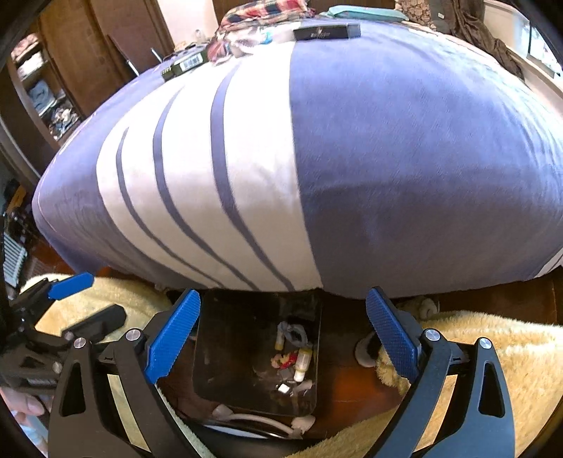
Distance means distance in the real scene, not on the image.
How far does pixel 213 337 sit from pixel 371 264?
0.309 meters

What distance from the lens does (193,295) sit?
4.18 inches

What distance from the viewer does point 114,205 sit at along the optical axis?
167 mm

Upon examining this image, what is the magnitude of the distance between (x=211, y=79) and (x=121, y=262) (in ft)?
1.059

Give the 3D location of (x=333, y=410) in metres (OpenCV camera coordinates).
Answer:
(0.117, 0.397, 0.353)

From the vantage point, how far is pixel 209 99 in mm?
126

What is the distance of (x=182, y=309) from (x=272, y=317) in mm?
446

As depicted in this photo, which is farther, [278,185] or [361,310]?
[361,310]

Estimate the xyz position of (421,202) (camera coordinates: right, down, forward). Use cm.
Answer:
(8.3, -1.8, 10.7)

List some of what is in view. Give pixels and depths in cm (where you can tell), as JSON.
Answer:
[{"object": "black bin", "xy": [225, 345], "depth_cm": 38.1}, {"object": "wooden shelf", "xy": [42, 88]}, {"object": "blue-and-white striped bedcover", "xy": [316, 158], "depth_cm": 11.2}, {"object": "red wrapper", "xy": [283, 359], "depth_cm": 43.9}]

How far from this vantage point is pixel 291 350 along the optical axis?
17.78 inches

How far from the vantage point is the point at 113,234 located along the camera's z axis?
0.667 ft

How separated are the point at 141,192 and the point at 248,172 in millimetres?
99

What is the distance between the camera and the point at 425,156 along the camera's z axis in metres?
0.096

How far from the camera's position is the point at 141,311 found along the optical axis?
1.127 ft

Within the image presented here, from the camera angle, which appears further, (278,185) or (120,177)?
(120,177)

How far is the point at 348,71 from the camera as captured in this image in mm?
107

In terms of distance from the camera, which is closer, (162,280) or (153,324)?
(153,324)
